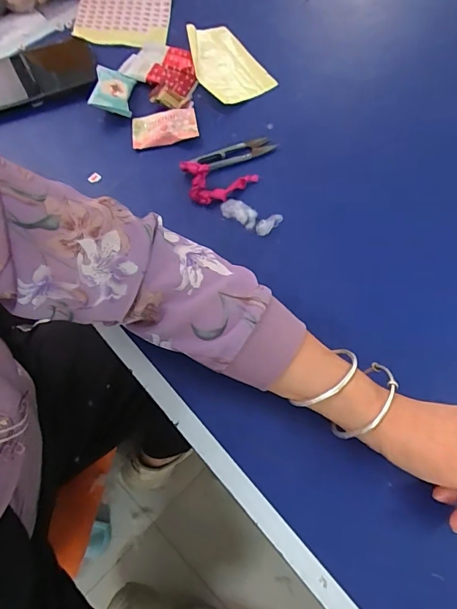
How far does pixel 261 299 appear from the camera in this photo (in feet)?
1.098

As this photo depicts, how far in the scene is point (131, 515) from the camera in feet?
2.677

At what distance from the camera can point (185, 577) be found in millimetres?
790

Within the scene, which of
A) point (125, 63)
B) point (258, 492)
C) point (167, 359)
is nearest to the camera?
point (258, 492)

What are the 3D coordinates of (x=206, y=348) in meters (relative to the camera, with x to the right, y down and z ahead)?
(-0.018, 0.036, 0.339)

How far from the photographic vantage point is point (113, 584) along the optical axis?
78.5 centimetres

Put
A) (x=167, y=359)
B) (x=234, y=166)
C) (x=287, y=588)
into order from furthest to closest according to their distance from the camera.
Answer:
1. (x=287, y=588)
2. (x=234, y=166)
3. (x=167, y=359)

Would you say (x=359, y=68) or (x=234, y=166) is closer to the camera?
(x=234, y=166)

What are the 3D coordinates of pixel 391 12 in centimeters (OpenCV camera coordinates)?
(22.4, -40.3, 56.8)

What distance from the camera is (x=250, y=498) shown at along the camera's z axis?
34.5cm

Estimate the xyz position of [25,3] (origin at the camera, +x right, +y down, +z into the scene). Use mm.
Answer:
(-271, -403, 552)

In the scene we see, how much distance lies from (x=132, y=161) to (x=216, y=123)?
10.6 cm

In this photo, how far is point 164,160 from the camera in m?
0.464

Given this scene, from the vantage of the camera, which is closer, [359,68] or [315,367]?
[315,367]

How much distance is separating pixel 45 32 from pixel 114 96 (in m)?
0.152

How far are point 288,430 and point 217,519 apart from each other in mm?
576

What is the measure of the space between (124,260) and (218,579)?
0.731m

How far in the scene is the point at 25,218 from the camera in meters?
0.258

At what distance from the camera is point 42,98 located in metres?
0.478

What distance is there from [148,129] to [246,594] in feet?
2.665

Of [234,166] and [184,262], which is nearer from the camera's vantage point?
[184,262]

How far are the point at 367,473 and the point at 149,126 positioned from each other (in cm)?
42.0

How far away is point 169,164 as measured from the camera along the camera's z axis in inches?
18.17
